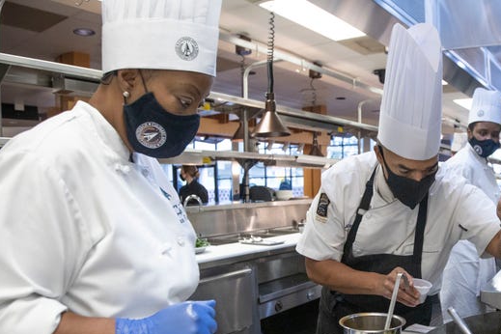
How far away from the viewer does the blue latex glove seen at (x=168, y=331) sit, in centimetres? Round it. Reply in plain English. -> The estimated depth of the blue latex glove seen at (x=168, y=331) from the camera is 119 centimetres.
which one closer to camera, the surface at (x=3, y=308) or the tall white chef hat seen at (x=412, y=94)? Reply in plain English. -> Measured from the camera, the closer of the surface at (x=3, y=308) and the tall white chef hat seen at (x=412, y=94) is the surface at (x=3, y=308).
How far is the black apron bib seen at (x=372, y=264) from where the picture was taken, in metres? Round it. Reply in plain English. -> From the lens, the black apron bib seen at (x=372, y=264) is about 1.83 metres away.
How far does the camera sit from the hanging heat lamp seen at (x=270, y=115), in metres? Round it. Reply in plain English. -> The range from the camera to the hanging heat lamp seen at (x=270, y=115) is 3.89 metres.
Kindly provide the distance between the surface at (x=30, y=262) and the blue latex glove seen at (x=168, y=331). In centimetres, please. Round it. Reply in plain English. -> In the real scene, the surface at (x=30, y=262) and the blue latex glove seen at (x=168, y=331) are separated by 24 centimetres, point to point.
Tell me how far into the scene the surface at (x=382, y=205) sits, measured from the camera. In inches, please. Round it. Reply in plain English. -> The range from the camera to the surface at (x=382, y=205) is 71 inches.
